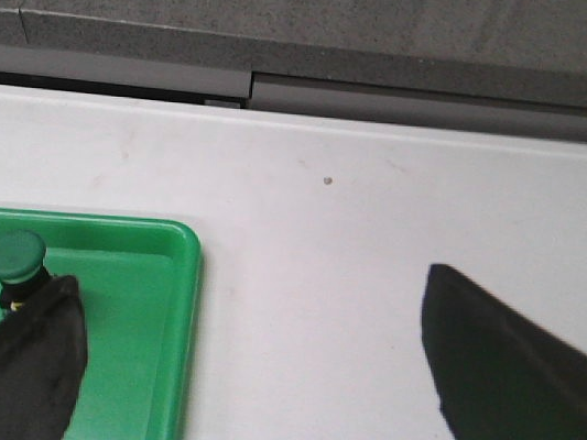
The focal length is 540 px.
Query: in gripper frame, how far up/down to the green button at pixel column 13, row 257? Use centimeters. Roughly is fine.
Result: down by 11
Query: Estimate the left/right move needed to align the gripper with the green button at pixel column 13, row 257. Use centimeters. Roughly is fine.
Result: left by 15
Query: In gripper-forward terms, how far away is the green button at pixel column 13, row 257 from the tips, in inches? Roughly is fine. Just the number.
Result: 8
